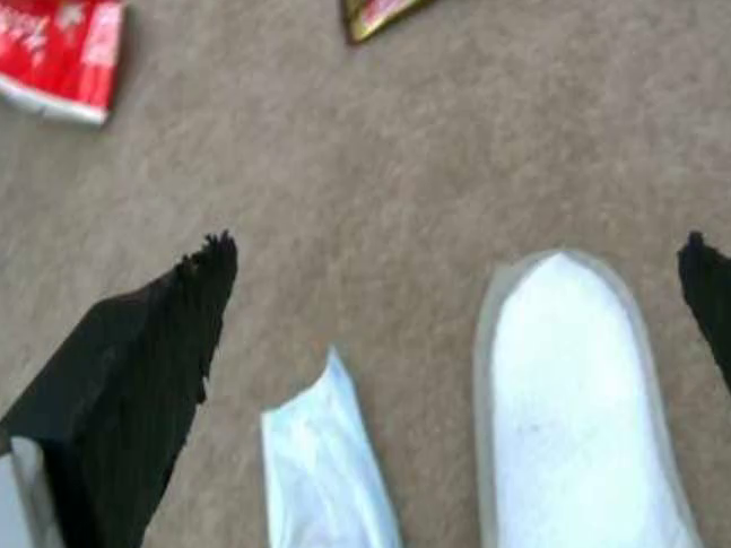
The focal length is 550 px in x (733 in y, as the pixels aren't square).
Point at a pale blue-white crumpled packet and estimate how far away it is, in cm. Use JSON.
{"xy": [331, 509], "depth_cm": 24.5}
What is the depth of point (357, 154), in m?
0.337
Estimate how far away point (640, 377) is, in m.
0.250
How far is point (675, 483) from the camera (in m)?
0.239
